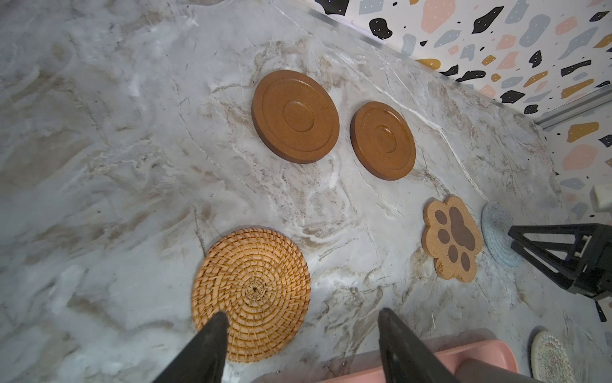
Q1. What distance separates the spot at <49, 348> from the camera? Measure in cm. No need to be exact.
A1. About 14 cm.

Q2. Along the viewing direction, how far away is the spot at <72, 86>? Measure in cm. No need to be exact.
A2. About 18 cm.

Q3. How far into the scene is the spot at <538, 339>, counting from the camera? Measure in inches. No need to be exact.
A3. About 13 in.

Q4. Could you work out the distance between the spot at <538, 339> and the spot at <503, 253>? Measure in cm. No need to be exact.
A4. About 13 cm.

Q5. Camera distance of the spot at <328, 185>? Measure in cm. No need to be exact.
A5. About 26 cm.

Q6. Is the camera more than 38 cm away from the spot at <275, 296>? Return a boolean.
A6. False

